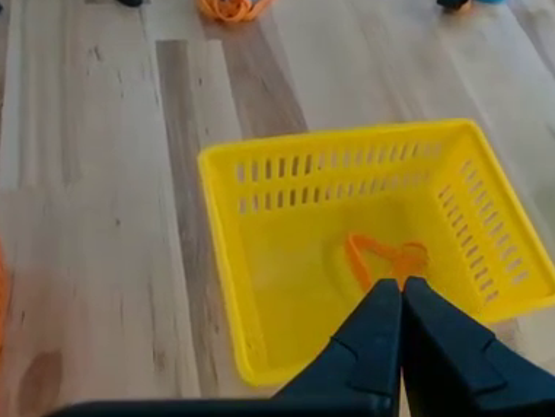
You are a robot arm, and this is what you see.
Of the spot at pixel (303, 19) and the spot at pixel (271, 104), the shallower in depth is the spot at pixel (271, 104).
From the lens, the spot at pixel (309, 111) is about 32.4 centimetres away.
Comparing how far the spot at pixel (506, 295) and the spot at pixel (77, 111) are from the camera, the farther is the spot at pixel (77, 111).
